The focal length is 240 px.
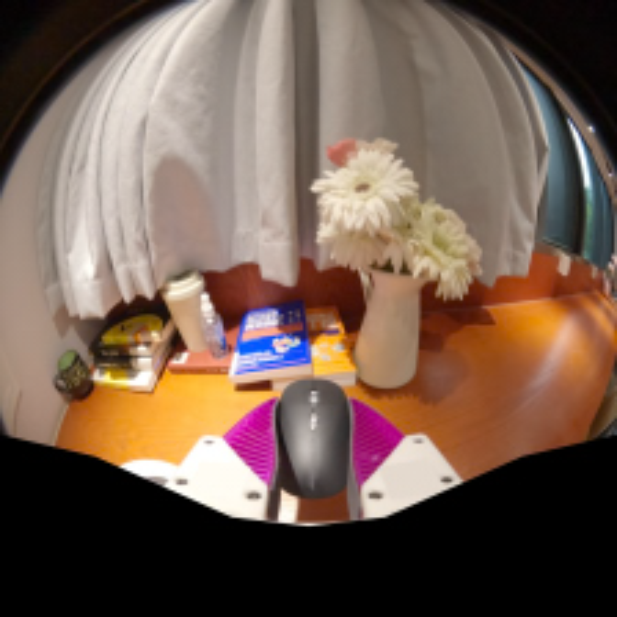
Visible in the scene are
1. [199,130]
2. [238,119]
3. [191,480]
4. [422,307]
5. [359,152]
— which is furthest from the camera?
[422,307]

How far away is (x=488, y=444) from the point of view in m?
0.258

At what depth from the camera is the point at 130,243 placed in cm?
30.1

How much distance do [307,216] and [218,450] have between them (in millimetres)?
387

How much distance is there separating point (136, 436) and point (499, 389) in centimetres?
71.1

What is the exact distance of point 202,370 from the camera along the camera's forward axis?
0.446 m

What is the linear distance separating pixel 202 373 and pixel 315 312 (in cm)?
28.7

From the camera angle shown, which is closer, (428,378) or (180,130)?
(180,130)

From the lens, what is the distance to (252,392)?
0.415 meters

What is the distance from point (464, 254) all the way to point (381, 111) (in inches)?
10.94

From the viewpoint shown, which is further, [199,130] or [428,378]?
[428,378]

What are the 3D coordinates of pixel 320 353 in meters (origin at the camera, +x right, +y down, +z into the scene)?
(0.022, 0.086, 0.443)

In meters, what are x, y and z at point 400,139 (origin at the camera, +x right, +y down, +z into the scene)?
(0.186, -0.342, 0.372)

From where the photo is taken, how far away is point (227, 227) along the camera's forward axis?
1.426 feet

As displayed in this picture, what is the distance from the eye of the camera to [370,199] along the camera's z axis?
219 mm

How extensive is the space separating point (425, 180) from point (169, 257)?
54.1 centimetres

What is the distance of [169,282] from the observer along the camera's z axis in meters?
0.394

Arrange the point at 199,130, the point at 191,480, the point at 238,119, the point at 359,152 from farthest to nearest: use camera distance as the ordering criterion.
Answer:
the point at 238,119
the point at 199,130
the point at 359,152
the point at 191,480

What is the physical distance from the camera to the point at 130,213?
0.918ft

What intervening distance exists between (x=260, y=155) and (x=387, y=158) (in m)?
0.175

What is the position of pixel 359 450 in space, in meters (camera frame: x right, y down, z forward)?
(0.022, 0.063, 0.091)

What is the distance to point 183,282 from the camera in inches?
15.83

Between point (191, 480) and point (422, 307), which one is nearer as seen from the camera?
point (191, 480)
